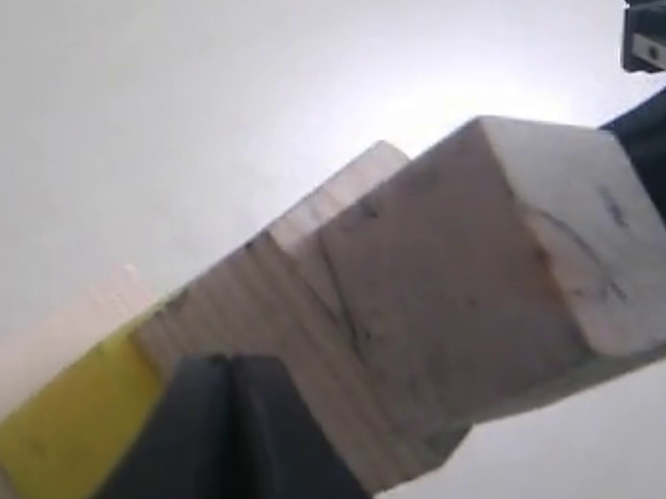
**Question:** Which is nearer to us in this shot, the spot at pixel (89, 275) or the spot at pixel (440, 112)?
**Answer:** spot at pixel (89, 275)

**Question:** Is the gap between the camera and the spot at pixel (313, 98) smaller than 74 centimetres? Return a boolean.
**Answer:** True

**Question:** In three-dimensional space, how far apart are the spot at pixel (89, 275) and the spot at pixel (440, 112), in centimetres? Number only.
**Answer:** 29

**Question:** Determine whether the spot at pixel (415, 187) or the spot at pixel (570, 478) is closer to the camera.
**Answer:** spot at pixel (415, 187)

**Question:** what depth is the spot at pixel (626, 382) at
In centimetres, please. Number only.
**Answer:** 58

